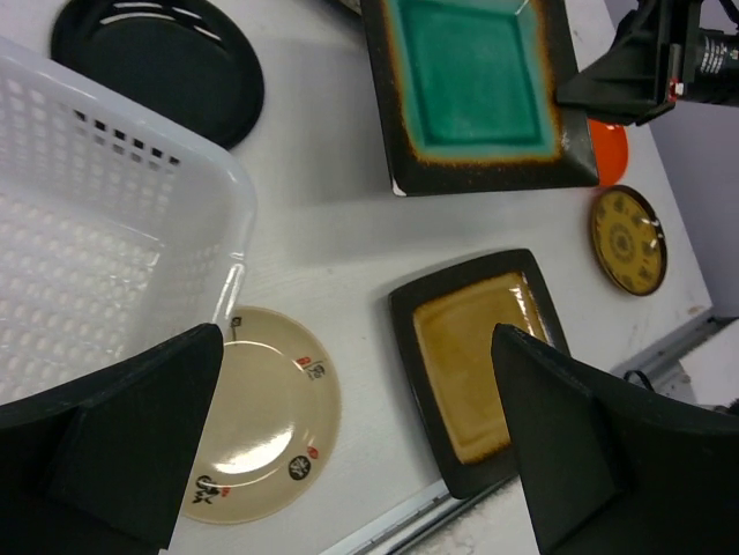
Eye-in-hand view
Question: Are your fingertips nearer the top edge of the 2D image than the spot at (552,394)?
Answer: yes

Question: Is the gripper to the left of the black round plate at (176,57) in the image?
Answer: no

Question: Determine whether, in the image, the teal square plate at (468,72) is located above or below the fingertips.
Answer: above

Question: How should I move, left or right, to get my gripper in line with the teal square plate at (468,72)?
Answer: right

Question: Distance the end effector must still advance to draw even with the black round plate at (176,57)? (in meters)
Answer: 0.279 m

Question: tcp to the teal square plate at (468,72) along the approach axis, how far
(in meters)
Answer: 0.262 m

